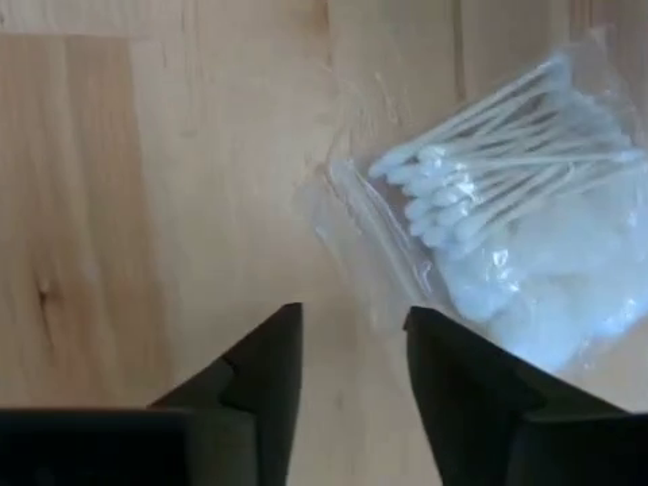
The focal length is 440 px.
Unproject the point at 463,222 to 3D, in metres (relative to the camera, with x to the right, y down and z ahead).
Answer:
(0.036, -0.005, 0.115)

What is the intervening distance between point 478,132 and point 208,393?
0.100m

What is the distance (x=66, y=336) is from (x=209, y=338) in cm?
3.3

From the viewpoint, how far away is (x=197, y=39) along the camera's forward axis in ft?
0.354

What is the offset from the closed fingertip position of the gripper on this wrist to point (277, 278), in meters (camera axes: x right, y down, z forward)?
(-0.021, -0.009, 0.008)

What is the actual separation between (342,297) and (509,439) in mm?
67

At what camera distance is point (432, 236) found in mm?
114

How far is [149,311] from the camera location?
0.107m

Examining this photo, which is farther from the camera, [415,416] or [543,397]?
[415,416]

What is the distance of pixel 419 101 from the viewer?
0.130 meters

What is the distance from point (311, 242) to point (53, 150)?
0.216 feet

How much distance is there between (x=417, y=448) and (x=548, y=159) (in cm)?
9.4

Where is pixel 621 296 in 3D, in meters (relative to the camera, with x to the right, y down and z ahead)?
(0.086, 0.015, 0.128)

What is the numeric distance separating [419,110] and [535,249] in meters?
0.051

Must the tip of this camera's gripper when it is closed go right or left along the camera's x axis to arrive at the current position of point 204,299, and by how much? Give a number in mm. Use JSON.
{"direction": "left", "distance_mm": 39}

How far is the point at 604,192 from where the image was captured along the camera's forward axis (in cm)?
12.4

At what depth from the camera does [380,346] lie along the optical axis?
12.9 centimetres

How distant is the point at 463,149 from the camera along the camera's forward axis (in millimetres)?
120

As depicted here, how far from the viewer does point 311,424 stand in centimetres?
12.3

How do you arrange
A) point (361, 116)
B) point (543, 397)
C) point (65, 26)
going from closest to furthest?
point (543, 397), point (65, 26), point (361, 116)

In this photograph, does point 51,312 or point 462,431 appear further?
point 51,312

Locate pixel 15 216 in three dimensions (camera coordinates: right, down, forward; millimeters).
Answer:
(-69, -6, 96)

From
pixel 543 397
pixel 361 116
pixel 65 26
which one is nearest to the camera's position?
pixel 543 397

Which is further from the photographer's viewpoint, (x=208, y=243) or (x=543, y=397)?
(x=208, y=243)

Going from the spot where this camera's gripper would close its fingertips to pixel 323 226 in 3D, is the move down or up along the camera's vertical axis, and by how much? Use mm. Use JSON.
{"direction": "up", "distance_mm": 23}

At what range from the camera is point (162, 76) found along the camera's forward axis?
10.6cm

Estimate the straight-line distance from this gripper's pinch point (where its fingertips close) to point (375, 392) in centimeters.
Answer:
3.3
